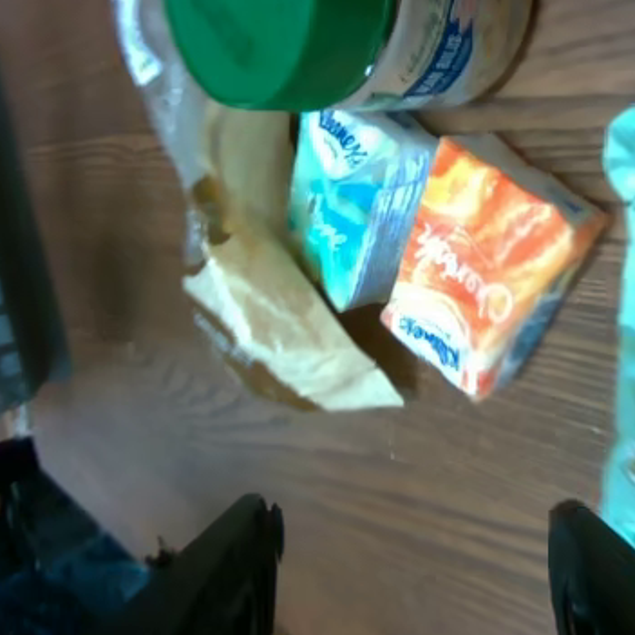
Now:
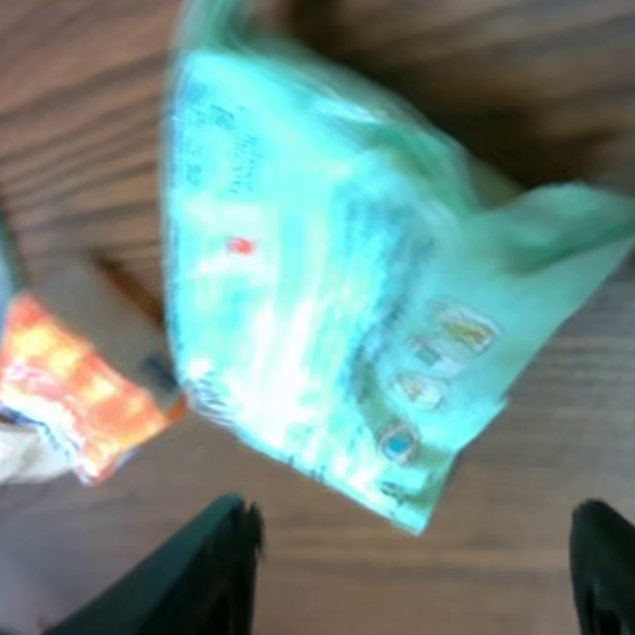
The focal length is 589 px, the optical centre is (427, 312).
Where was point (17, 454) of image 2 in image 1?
[342, 376]
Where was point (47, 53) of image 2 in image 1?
[615, 63]
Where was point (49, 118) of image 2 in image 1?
[572, 112]
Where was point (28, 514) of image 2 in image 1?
[237, 436]
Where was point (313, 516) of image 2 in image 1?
hidden
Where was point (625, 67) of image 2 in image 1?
out of view
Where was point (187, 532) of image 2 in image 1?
on the gripper
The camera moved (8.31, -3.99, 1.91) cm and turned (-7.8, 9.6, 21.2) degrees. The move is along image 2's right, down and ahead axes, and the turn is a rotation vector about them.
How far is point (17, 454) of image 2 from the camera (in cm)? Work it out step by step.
In image 1: (342, 376)
Lens distortion: small
With the camera's turn undone = (342, 376) rotated by (7.8, -9.6, -21.2) degrees = (257, 344)
Disparity in x = 257 - 17 = 240 px
Pixels from centre = 257 - 427 = -170 px
Depth = (focal length × move right - pixels from centre × move ahead) / disparity = (589 × 8.31 - (-170) × 1.91) / 240 = (4894.59 - (-324.7)) / 240 = 5219.29 / 240 = 21.7 cm
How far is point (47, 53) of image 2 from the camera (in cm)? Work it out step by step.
In image 1: (615, 63)
Lens distortion: small
With the camera's turn undone = (615, 63) rotated by (7.8, -9.6, -21.2) degrees = (402, -65)
Disparity in x = 402 - 47 = 355 px
Pixels from centre = 402 - 427 = -25 px
Depth = (focal length × move right - pixels from centre × move ahead) / disparity = (589 × 8.31 - (-25) × 1.91) / 355 = (4894.59 - (-47.75)) / 355 = 4942.34 / 355 = 13.9 cm
